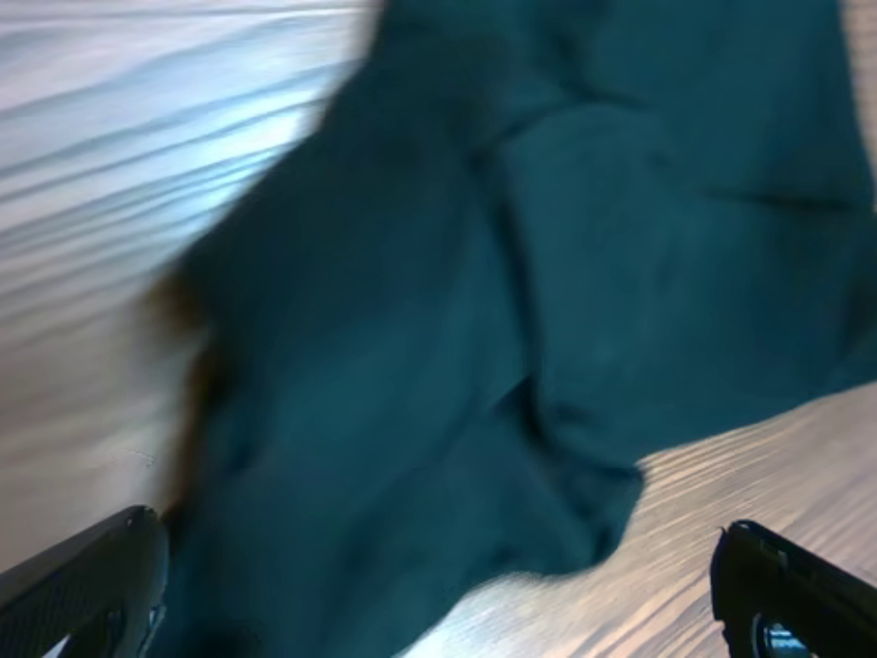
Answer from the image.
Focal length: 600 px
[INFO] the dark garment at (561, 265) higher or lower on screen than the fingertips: higher
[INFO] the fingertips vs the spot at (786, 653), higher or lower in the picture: higher
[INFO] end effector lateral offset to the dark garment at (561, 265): 2.1 inches right
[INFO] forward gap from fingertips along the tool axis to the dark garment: 7.0 inches
